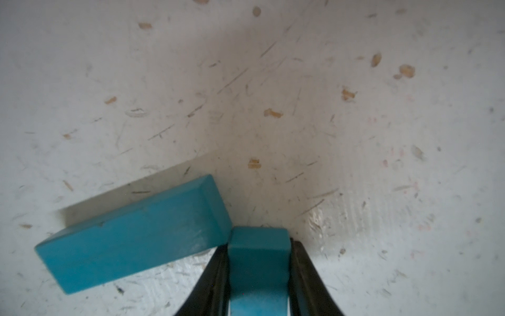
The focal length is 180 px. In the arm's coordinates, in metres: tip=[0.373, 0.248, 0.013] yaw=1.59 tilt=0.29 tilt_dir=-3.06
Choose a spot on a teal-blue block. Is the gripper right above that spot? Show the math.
Teal-blue block: at (177, 223)
Going straight down, the gripper lands at: (253, 257)
Offset right in the image ≈ -0.032 m
Offset up in the image ≈ 0.027 m
Image right, in the arm's axes = (cos(yaw), sin(yaw)) = (cos(1.59), sin(1.59)) = (-0.019, 1.000)
Image up, in the arm's axes = (-sin(yaw), cos(yaw)) = (-1.000, -0.019)
Move = offset right × image right + offset up × image up = -0.032 × (-0.019, 1.000) + 0.027 × (-1.000, -0.019) = (-0.026, -0.033) m
Goal = tip + move = (0.373, 0.248) + (-0.026, -0.033) = (0.347, 0.215) m
Distance to move = √((-0.026)² + (-0.033)²) = 0.042 m
Lined up (within 0.02 m)? 0.042 ≥ 0.02, so no
